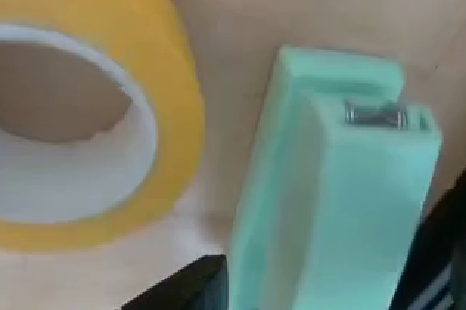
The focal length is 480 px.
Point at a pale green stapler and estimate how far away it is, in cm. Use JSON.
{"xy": [328, 233], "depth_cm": 10.3}
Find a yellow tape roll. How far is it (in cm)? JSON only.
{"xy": [12, 81], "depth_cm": 10.3}
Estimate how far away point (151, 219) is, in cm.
11.0
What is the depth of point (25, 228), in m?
0.097
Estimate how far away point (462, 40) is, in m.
0.125
